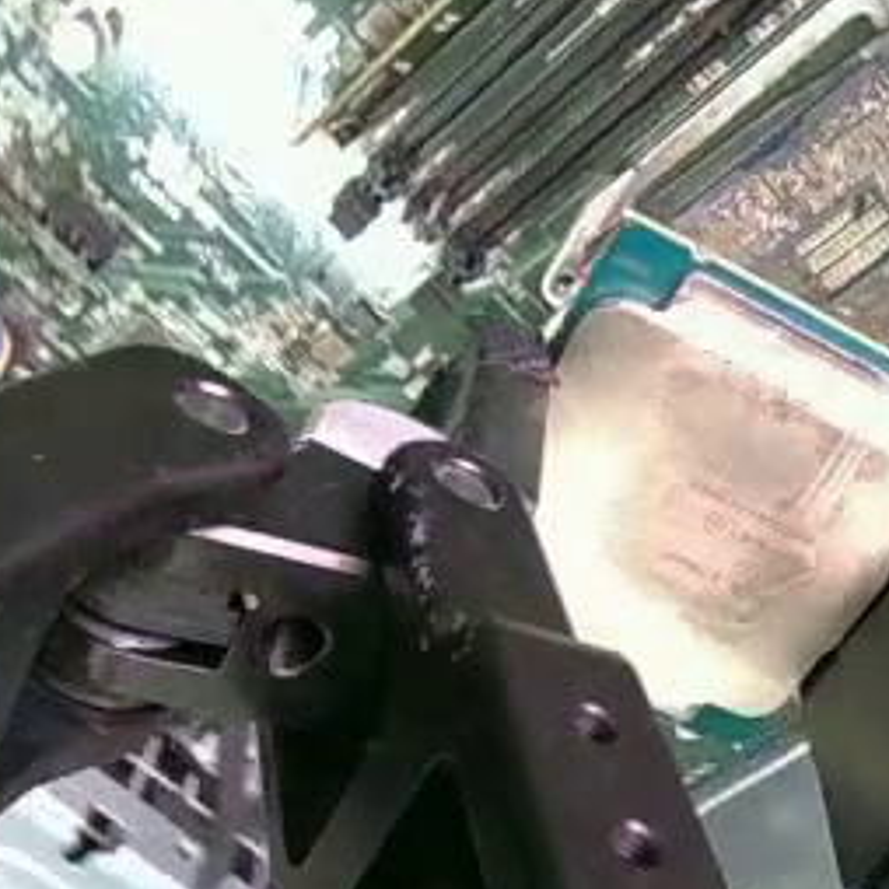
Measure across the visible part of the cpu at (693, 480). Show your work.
Actual size ~ 4.1 cm
Endpoints: (547, 396), (877, 587)
Size in the image = sqrt((877 - 547)**2 + (587 - 396)**2) = 381 px
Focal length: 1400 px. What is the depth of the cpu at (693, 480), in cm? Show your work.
Distance = focal length * actual size / size in the image = 1400 * 4.1 / 381 = 15.1 cm
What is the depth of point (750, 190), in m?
0.256
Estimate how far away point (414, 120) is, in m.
0.249
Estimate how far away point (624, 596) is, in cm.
15.1
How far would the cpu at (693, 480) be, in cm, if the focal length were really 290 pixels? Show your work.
Distance = focal length * actual size / size in the image = 290 * 4.1 / 381 = 3.1 cm
